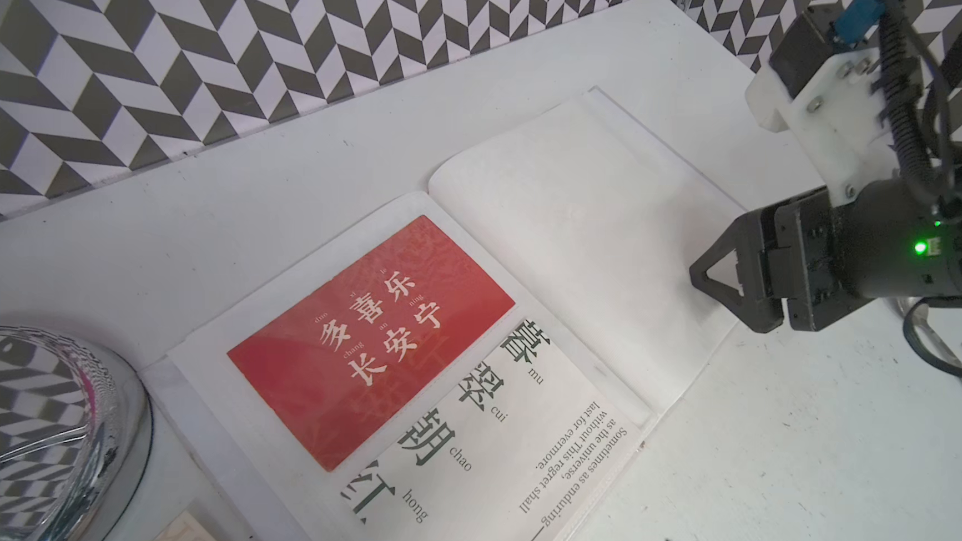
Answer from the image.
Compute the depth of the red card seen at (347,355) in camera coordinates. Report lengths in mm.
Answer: 245 mm
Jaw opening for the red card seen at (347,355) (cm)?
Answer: 10.1 cm
